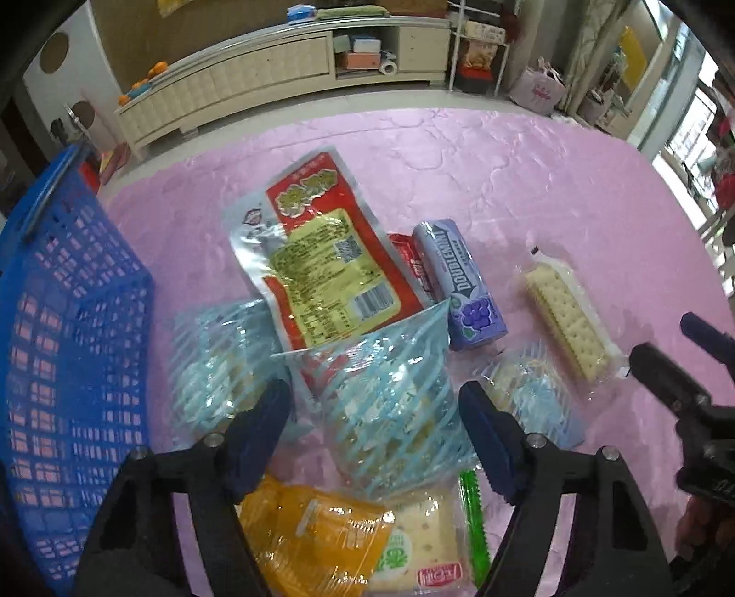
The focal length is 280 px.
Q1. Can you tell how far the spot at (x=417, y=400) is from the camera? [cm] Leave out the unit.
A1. 11.8

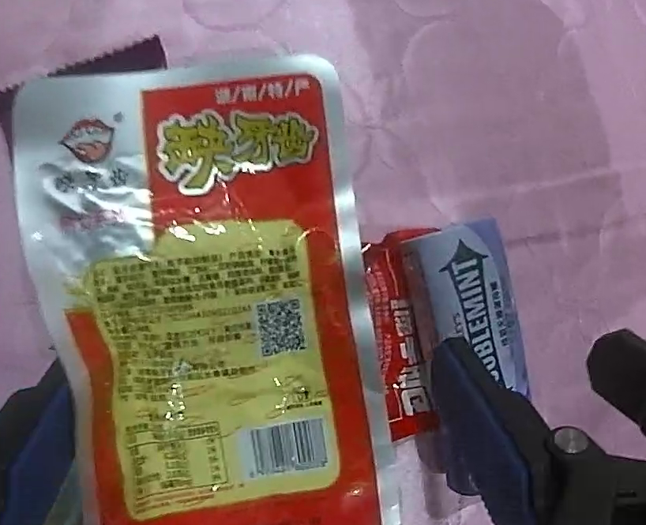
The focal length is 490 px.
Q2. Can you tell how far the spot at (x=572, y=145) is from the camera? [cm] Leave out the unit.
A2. 14.2

